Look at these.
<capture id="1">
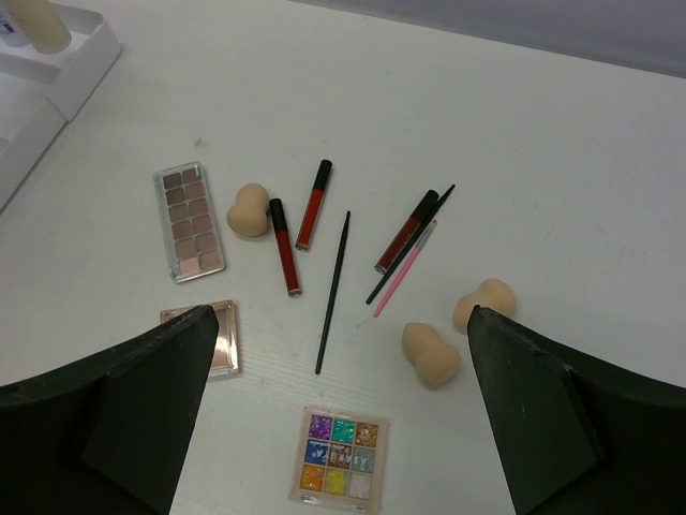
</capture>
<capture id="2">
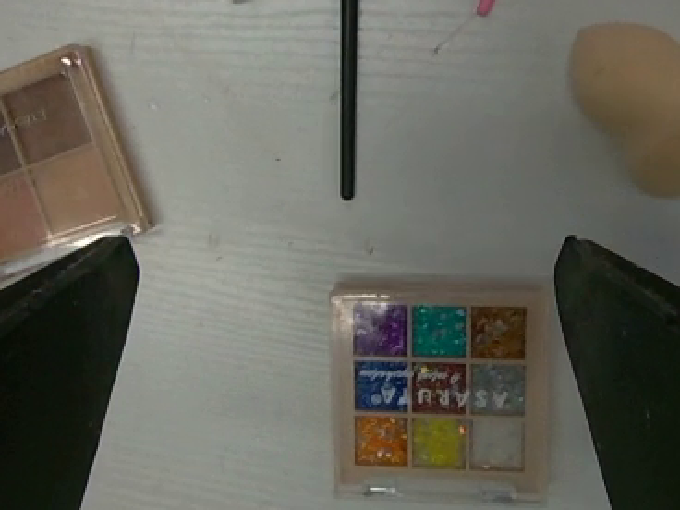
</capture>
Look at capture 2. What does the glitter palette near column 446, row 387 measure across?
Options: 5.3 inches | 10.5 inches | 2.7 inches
2.7 inches
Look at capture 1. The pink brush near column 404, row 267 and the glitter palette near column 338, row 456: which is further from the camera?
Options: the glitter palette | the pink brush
the pink brush
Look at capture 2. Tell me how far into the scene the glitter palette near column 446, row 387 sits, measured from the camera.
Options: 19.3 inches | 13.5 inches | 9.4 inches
9.4 inches
